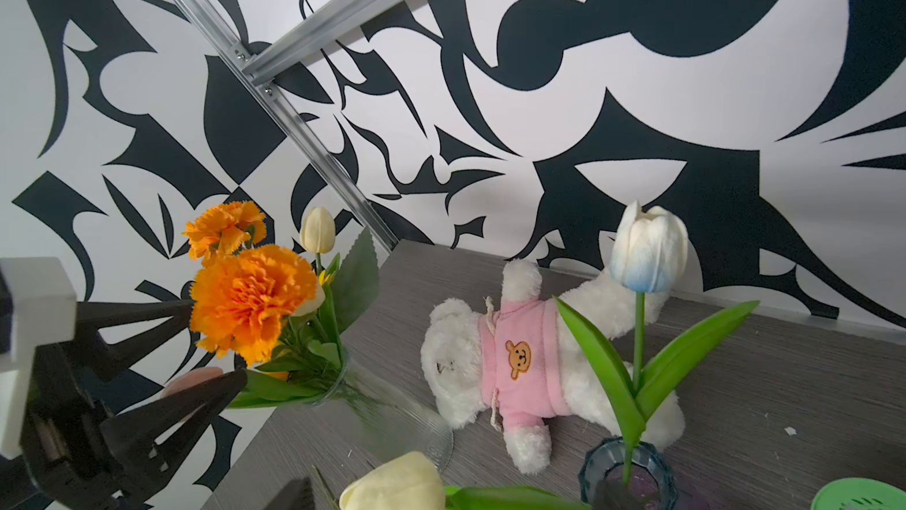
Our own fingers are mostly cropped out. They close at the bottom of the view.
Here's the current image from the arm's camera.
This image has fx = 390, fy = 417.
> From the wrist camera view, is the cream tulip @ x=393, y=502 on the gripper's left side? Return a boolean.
true
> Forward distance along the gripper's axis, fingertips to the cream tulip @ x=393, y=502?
1.5 inches
